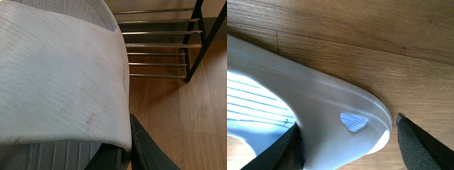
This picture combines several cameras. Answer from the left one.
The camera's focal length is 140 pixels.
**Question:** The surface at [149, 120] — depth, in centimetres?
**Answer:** 54.5 cm.

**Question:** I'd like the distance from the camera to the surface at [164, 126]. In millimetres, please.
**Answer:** 524 mm.

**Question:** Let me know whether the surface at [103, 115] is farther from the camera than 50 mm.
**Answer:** Yes.

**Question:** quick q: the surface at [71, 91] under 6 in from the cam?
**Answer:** Yes.

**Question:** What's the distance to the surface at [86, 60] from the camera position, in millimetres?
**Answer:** 69 mm.

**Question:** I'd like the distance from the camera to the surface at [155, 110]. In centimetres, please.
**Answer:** 56.0 cm.

